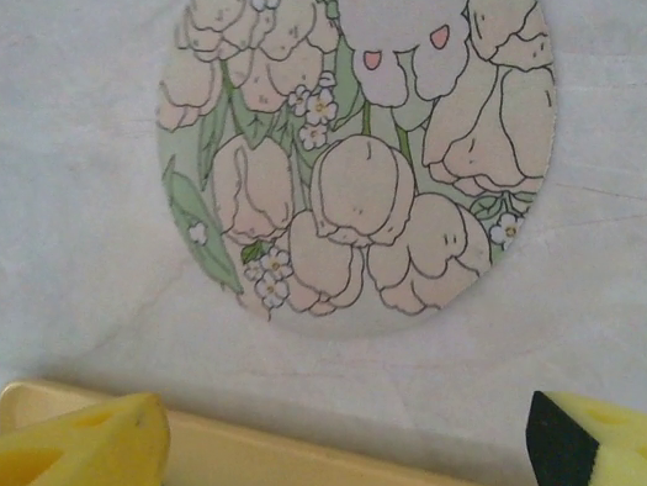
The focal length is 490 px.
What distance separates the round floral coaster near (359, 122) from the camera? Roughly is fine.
I'd say 0.19 meters.
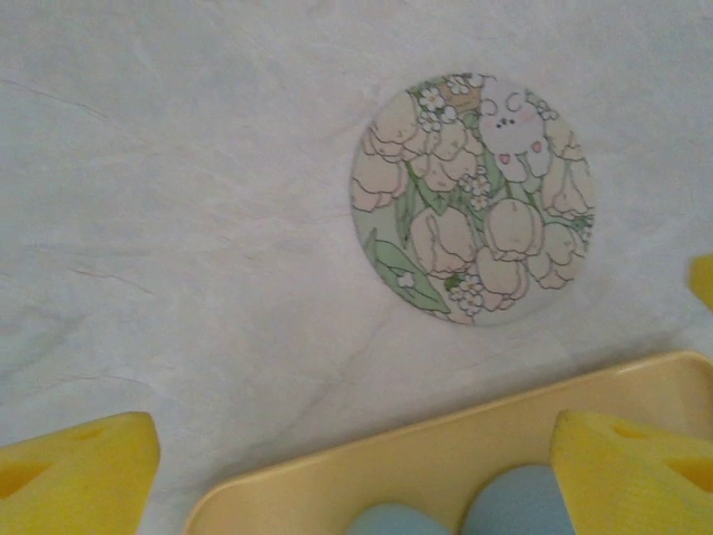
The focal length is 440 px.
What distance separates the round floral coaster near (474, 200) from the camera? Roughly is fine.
I'd say 0.31 meters.
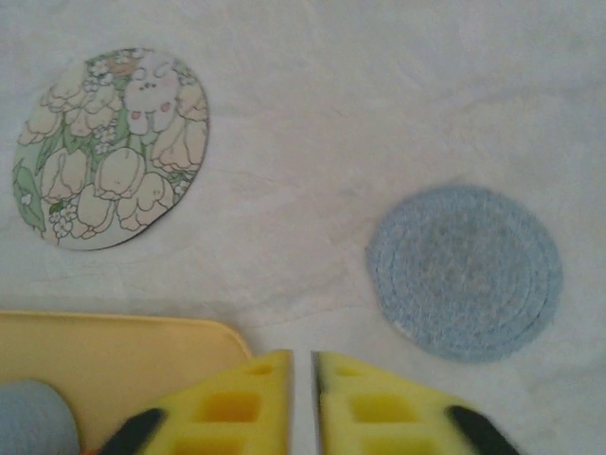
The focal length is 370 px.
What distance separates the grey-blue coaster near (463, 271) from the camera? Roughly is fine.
I'd say 0.22 meters.
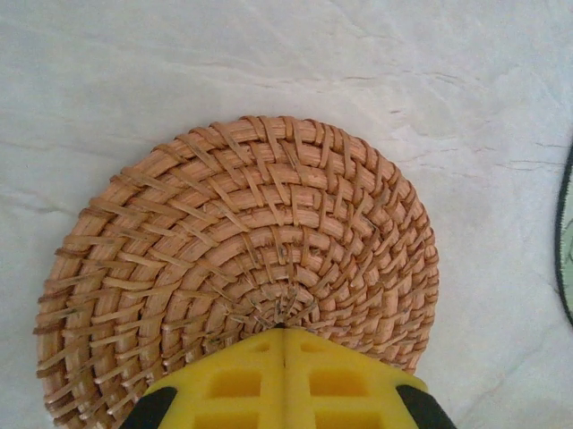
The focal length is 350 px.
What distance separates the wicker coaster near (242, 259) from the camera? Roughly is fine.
I'd say 0.08 meters.
